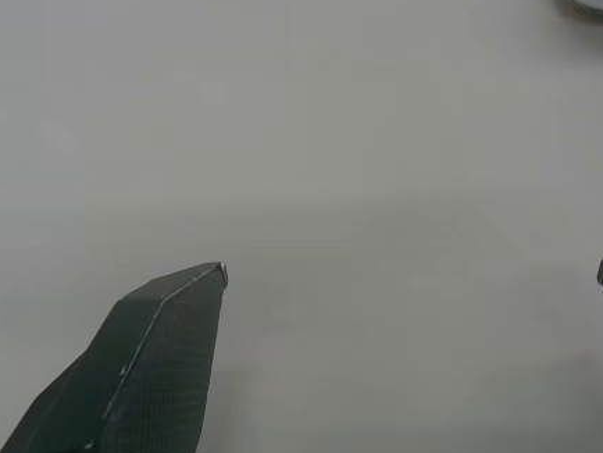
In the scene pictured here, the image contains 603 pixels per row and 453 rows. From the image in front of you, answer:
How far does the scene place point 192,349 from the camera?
83mm

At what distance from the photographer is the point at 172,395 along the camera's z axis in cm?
7.4

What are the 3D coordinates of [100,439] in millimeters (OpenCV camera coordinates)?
(-21, 22, 57)

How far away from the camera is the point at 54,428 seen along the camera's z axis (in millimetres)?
59

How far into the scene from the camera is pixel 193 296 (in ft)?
0.28

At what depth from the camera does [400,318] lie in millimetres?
113

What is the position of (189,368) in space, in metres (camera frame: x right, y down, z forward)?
(-0.016, 0.021, 0.081)

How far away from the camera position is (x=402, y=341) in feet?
0.36

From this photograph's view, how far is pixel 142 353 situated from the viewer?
0.07m

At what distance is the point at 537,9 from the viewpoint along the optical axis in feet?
0.54

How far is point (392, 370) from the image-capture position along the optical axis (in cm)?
10.7

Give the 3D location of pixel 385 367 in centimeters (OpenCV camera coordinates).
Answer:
(1.7, 2.8, 10.7)
